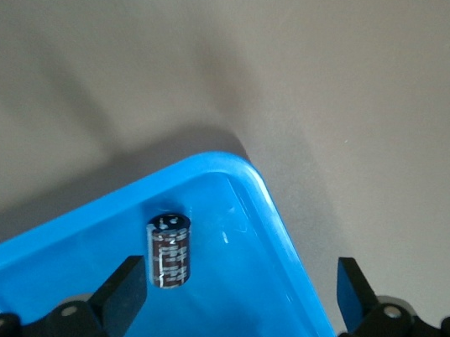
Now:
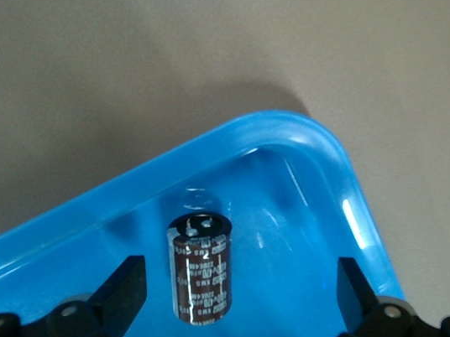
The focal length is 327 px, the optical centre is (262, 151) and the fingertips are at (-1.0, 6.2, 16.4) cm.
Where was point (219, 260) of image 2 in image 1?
[181, 244]
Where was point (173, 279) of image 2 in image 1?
[150, 258]
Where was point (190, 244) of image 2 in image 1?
[162, 234]
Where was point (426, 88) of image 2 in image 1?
[324, 133]
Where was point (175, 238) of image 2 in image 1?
[152, 231]
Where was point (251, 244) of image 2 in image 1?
[205, 235]
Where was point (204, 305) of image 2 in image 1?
[171, 275]
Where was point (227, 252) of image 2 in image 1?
[187, 240]
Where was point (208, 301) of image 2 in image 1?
[174, 272]
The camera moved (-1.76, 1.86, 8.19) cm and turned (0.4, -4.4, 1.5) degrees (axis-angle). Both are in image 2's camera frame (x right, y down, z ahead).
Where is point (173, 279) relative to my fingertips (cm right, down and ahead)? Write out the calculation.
Same point in image 1: (150, 258)
Lens distortion: small
Without the rotation = (150, 258) rotated by (-0.4, 4.4, -1.5) degrees = (180, 261)
Disparity in y = 261 - 279 = -18 px
Pixels from centre = 261 - 151 = 110 px
Depth = (focal length * move down - pixels from centre * move ahead) / disparity = (327 * 1.86 - 110 * 8.19) / (-18) = (608.22 - 900.9) / (-18) = -292.68 / (-18) = 16.3 cm
Right of the camera = (x - centre x) * depth / focal length = (173 - 262) * 16.3 / 327 = -4.4 cm
Down from the camera = (y - centre y) * depth / focal length = (279 - 151) * 16.3 / 327 = 6.4 cm
From the fingertips = (right, down, depth) - fingertips = (-4.4, 6.4, 16.3) - (-1.0, 6.2, 16.4) = (-3.4, 0.2, -0.1) cm
Between the fingers? maybe
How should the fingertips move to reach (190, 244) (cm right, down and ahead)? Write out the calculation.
Same point in image 1: (162, 234)
Lens distortion: small
Without the rotation = (162, 234) rotated by (-0.4, 4.4, -1.5) degrees = (191, 237)
Disparity in y = 237 - 244 = -7 px, too small to triangulate
Depth by eye ~ 14.4 cm
Right of the camera = (x - centre x) * depth / focal length = (190 - 262) * 14.4 / 327 = -3.2 cm
Down from the camera = (y - centre y) * depth / focal length = (244 - 151) * 14.4 / 327 = 4.1 cm
From the fingertips = (right, down, depth) - fingertips = (-3.2, 4.1, 14.4) - (-1.0, 6.2, 16.4) = (-2.2, -2.1, -2.0) cm
Between the fingers? no
